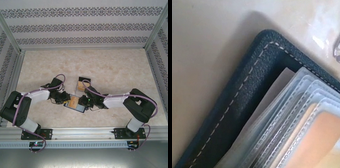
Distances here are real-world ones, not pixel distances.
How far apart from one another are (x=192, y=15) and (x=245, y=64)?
0.02 m

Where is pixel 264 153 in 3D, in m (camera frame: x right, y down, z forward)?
(0.003, 0.025, 0.088)

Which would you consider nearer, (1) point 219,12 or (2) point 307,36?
(1) point 219,12

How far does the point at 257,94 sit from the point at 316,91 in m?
0.02

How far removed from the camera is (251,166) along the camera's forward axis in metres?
0.09

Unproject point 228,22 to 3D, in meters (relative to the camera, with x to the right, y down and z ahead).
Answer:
(-0.008, -0.018, 0.073)

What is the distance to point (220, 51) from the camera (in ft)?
0.25

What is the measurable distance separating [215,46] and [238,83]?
13 millimetres

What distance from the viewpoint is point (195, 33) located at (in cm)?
6.8

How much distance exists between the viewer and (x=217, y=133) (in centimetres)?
8.0

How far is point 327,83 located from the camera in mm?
105

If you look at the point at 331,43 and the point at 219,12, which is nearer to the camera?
the point at 219,12

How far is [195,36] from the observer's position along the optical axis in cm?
6.8

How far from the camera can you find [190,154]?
79mm

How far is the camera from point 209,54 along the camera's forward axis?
2.88 inches

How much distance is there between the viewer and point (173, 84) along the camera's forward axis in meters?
0.07

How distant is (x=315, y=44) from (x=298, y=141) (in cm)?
3.9

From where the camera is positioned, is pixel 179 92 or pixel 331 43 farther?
pixel 331 43

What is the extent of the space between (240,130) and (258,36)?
32 millimetres

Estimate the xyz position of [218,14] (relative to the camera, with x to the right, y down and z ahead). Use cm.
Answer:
(-1.1, -2.0, 7.0)
